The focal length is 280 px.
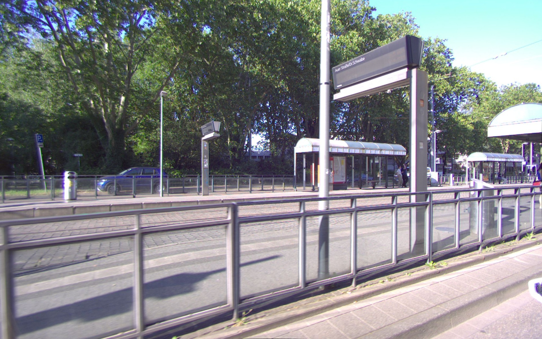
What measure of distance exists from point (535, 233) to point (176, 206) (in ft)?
33.5

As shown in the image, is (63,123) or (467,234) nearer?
(467,234)

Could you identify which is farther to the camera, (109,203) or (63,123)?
(63,123)

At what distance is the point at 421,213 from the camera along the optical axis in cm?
378

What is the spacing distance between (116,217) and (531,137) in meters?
13.9

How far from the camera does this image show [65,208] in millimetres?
8852

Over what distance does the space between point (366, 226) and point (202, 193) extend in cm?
916

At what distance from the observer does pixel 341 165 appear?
1849 centimetres

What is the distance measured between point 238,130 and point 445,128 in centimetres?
3557

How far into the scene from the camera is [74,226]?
7.46 m

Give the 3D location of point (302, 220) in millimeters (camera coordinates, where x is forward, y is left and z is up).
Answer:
(8171, -872, -1379)

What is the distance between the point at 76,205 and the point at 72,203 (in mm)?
376

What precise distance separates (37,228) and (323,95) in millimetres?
7977

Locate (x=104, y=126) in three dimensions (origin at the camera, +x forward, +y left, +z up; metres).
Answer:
(20.83, 12.60, 3.28)

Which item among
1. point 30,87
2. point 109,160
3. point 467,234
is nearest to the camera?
point 467,234

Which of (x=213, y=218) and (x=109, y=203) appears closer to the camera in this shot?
(x=213, y=218)

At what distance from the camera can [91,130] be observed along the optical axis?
24.3 meters

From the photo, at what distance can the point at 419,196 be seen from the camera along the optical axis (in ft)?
13.7

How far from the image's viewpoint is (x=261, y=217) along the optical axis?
8.83 meters

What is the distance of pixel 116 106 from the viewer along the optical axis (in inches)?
938

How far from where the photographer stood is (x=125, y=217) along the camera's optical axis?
8667 mm

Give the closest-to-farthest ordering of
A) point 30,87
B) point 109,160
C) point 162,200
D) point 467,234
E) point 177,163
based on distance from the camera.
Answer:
point 467,234 → point 162,200 → point 109,160 → point 177,163 → point 30,87

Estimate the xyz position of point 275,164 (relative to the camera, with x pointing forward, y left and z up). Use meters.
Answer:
(30.87, -0.25, 0.76)
